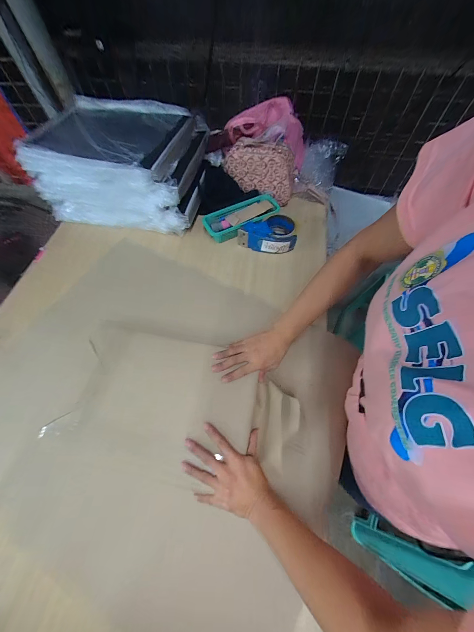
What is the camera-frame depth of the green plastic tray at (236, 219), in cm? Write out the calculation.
Opposite edges: (206, 231), (277, 203)
Real size across the view: about 22.7 cm
Apparent size = sqrt((277 - 206)^2 + (231 - 203)^2) = 76 px
Focal length: about 240 px
Distance = focal length * real size / apparent size = 240 * 22.7 / 76 = 71.7 cm
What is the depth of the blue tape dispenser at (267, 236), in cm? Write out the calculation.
Opposite edges: (237, 235), (297, 235)
Real size across the view: about 16.9 cm
Apparent size = 297 - 237 = 60 px
Distance = focal length * real size / apparent size = 240 * 16.9 / 60 = 67.6 cm
